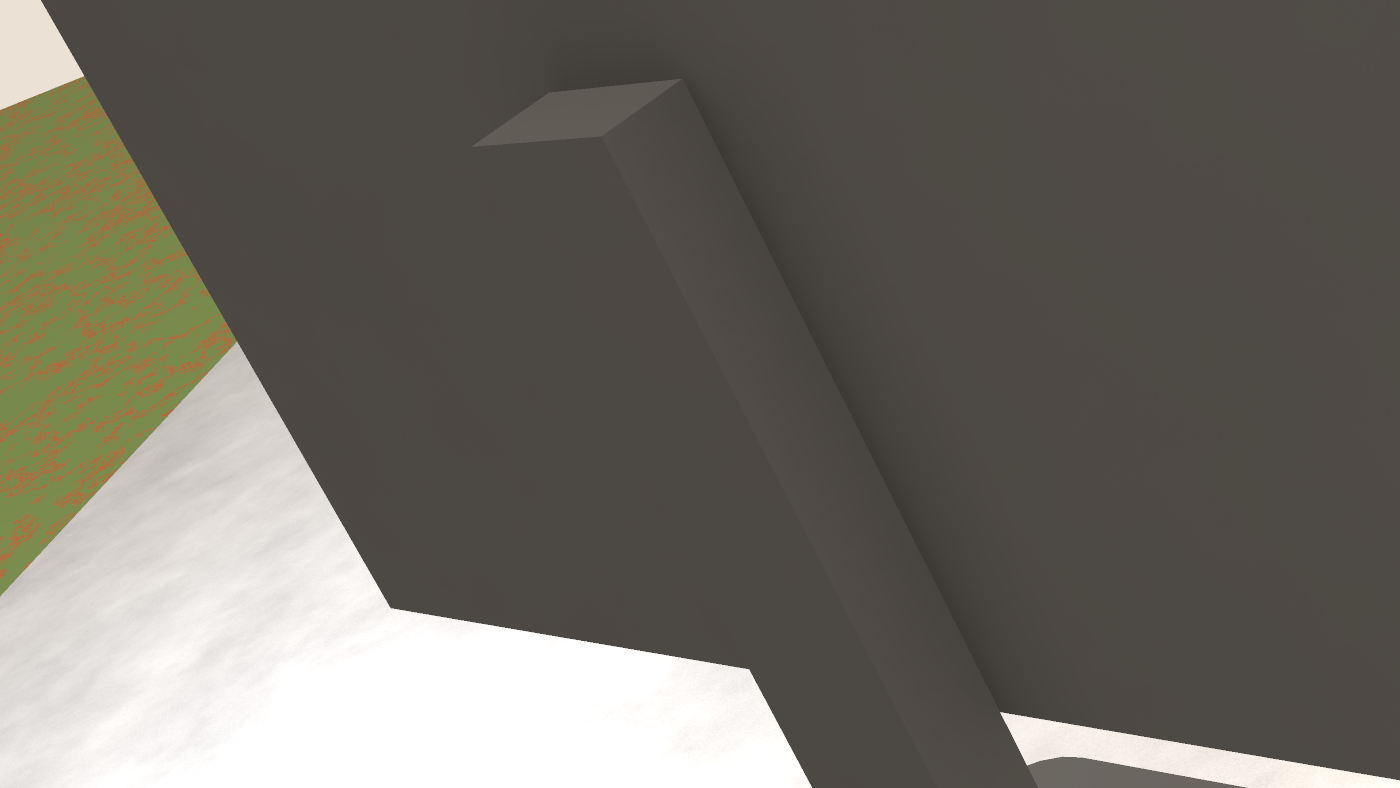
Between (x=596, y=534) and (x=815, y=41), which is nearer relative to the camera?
(x=815, y=41)

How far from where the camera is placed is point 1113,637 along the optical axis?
0.674m

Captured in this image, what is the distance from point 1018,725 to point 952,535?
0.855ft

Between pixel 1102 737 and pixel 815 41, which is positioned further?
pixel 1102 737

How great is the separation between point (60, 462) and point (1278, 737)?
3778 mm

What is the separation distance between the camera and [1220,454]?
23.92 inches

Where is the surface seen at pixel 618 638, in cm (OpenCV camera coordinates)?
(-2.3, 6.9, 86.2)

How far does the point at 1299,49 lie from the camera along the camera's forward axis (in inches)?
20.67

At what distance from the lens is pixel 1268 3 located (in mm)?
524

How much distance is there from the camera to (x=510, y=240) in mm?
774

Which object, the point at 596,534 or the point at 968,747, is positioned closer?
the point at 968,747

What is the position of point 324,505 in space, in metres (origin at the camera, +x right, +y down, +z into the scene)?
(-0.177, 0.052, 1.439)

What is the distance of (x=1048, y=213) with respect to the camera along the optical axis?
1.980 ft

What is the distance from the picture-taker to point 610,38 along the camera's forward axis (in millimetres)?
684

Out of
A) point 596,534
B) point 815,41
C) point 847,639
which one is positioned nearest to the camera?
point 815,41

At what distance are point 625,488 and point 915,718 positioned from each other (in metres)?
0.128

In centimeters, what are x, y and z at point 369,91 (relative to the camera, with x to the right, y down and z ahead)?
(-8.5, -7.8, 78.3)

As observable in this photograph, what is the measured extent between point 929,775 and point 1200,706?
0.078 metres

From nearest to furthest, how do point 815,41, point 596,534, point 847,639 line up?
point 815,41 < point 847,639 < point 596,534

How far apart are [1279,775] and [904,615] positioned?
0.193m

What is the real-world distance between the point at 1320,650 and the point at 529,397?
265 mm

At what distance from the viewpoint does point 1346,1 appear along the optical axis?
0.510 metres

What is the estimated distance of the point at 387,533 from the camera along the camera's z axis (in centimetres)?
94.1
